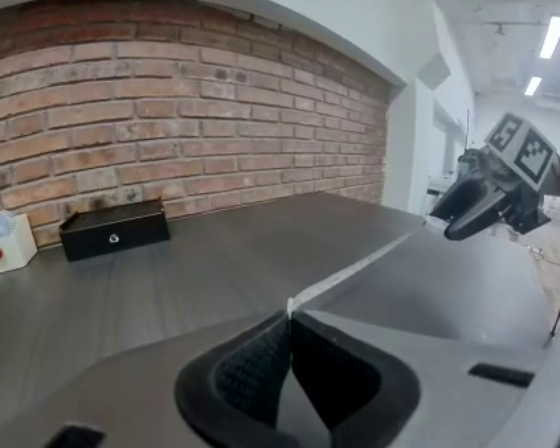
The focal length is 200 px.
straight-line distance the point at column 344, row 341 to the point at column 240, row 217 (inches)	21.3
foreground pick, the point at column 344, row 341 vs the point at column 467, row 213	point at column 344, row 341
depth to the point at column 375, row 79 (inches)	38.9
the point at column 232, row 353 camera distance (inches)	2.7
3D dist the point at column 232, row 353 to the point at column 467, row 213 (inches)	12.0
estimated 3D distance, the point at column 375, row 79 to the point at column 144, row 299 (inches)	57.8
the point at column 240, row 217 depth estimate (inches)	23.2
